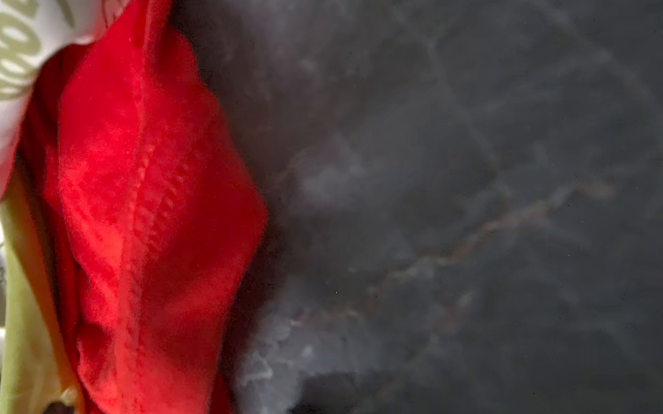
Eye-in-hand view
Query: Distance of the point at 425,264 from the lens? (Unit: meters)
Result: 0.077 m
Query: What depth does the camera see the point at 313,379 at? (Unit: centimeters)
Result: 9.8 cm
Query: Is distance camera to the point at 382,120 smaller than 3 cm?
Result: nope
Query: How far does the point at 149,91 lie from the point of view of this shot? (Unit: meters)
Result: 0.085 m
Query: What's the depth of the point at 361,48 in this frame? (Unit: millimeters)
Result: 78 mm
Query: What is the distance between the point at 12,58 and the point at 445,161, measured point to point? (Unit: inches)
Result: 2.9 in
